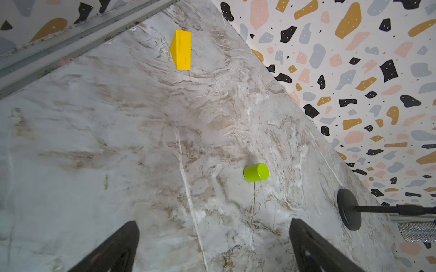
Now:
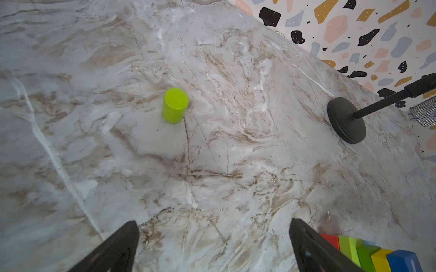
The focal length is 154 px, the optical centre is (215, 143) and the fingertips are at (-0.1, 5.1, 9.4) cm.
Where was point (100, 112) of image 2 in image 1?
[212, 162]
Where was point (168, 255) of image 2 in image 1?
out of view
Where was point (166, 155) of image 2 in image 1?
[242, 205]
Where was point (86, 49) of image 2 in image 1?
[211, 114]
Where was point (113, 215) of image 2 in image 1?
[210, 240]
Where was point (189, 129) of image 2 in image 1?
[256, 188]
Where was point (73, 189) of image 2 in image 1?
[193, 214]
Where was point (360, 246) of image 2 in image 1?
out of view
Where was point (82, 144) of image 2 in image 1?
[201, 183]
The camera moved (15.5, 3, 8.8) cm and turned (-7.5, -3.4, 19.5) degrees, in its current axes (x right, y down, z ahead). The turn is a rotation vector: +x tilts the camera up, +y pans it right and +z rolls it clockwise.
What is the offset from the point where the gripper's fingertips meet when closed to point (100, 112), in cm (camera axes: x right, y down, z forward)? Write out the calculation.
In image 1: (212, 162)
Lens distortion: small
Corrected for the turn = (212, 162) rotated by (7.5, 3.4, -19.5) degrees = (224, 141)
Disparity in x = 224 - 100 = 124 px
Pixels from centre = 224 - 215 = 9 px
Depth = (focal length * move right - pixels from centre * move ahead) / disparity = (154 * 15.5 - 9 * 8.8) / 124 = (2387 - 79.2) / 124 = 2307.8 / 124 = 18.6 cm
Right of the camera ≈ -14.0 cm
Down from the camera ≈ -3.5 cm
From the fingertips = (right, down, depth) - fingertips = (-14.0, -3.5, 18.6) - (-0.1, 5.1, 9.4) = (-13.9, -8.6, 9.2) cm
Would closing now pinch that exact spot? no
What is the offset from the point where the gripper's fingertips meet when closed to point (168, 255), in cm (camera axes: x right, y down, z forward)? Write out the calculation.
In image 1: out of view, so can't triangulate
Estimated depth ≈ 16.7 cm
Right of the camera ≈ -5.1 cm
Down from the camera ≈ 11.4 cm
From the fingertips = (right, down, depth) - fingertips = (-5.1, 11.4, 16.7) - (-0.1, 5.1, 9.4) = (-5.0, 6.3, 7.3) cm
Would closing now pinch that exact spot? no
